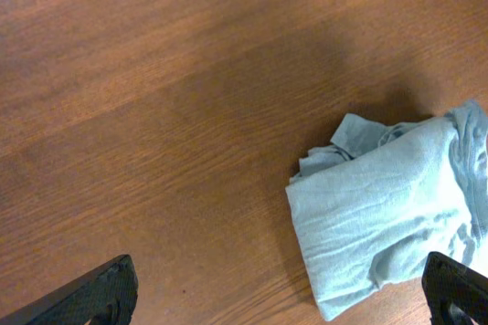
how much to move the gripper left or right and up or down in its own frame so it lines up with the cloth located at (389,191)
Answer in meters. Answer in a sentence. In the gripper's own frame, pointing the fingers straight at the cloth located at (389,191) calls for a shift of 0.100 m to the right and 0.071 m down.
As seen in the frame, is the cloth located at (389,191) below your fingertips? No.
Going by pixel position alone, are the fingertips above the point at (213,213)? No.
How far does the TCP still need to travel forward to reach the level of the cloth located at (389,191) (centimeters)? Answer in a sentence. Along the tool axis, the cloth located at (389,191) sits beyond the tool tip by 16.7 cm.
